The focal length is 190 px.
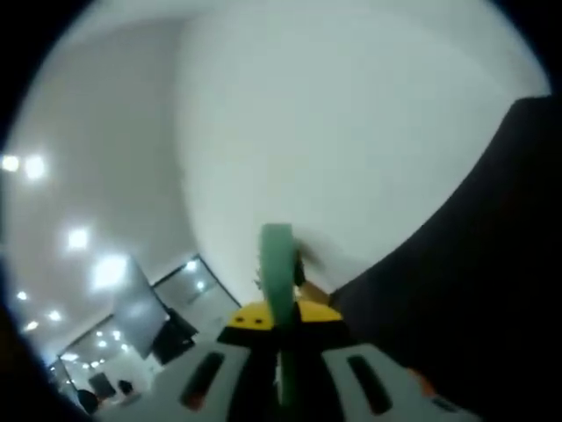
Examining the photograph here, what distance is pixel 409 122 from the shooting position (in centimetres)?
31.4

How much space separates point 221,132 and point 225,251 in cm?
113.6

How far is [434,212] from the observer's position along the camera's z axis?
362mm

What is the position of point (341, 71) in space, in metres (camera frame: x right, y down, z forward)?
(0.133, -0.349, 0.348)

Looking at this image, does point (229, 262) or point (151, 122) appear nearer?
point (151, 122)

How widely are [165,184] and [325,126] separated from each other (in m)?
1.845

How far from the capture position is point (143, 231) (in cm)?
166.7

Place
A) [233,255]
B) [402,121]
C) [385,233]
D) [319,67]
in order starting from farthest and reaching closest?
[233,255] > [385,233] > [319,67] > [402,121]

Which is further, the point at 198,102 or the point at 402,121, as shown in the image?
the point at 198,102

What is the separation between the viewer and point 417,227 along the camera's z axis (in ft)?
1.353

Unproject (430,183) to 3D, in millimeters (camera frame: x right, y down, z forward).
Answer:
(345, -68, 343)

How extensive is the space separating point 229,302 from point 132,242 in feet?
5.361

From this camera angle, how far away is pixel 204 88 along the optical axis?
0.723 meters

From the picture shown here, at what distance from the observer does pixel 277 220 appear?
2.694 feet

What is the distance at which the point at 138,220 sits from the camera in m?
1.542

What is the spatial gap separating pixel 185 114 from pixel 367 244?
1302mm

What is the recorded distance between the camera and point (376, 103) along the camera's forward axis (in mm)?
342
